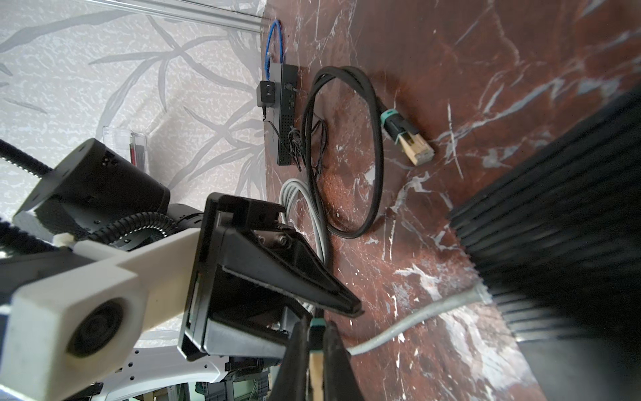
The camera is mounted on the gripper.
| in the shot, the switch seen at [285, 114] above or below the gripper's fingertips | above |
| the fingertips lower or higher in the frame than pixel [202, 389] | higher |
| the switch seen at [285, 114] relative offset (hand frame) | 0.04 meters to the left, 0.04 meters up, 0.35 meters forward |
